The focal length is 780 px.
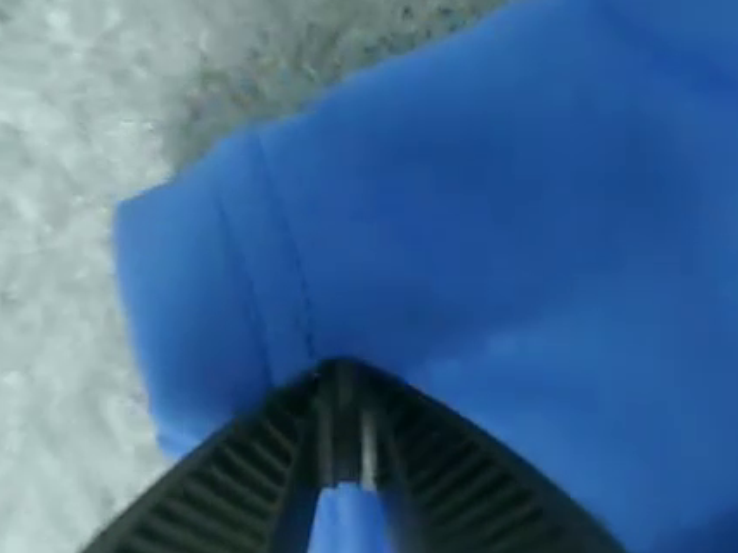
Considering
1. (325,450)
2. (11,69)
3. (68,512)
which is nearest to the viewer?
(325,450)

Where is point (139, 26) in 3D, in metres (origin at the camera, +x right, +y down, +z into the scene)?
(-0.040, -0.044, 0.138)

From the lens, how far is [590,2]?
119 mm

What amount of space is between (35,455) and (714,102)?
142mm

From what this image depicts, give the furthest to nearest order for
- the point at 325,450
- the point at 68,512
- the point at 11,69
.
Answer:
the point at 68,512, the point at 11,69, the point at 325,450

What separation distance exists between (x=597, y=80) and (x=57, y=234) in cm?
10.1

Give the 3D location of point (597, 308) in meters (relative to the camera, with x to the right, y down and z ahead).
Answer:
(0.038, 0.005, 0.128)

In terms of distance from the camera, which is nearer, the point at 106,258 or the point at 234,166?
the point at 234,166

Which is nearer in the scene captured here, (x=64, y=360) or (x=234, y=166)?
(x=234, y=166)

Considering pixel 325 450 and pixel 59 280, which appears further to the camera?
pixel 59 280

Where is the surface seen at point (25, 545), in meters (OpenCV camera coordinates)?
(-0.071, 0.055, 0.167)

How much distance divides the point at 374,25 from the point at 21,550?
12.8 centimetres

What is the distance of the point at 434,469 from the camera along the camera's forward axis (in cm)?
10.2

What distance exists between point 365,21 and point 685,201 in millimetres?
62

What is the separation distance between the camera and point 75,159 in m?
0.14

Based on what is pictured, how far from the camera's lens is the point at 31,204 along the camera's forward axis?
147 mm

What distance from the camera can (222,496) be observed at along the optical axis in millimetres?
98

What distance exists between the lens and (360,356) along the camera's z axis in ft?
0.42

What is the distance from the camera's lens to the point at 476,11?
133 mm

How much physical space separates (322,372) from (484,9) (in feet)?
0.22

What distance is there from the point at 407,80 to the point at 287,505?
2.59 inches

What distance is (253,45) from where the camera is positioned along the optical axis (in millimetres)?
137

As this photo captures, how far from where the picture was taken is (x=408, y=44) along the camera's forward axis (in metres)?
0.14
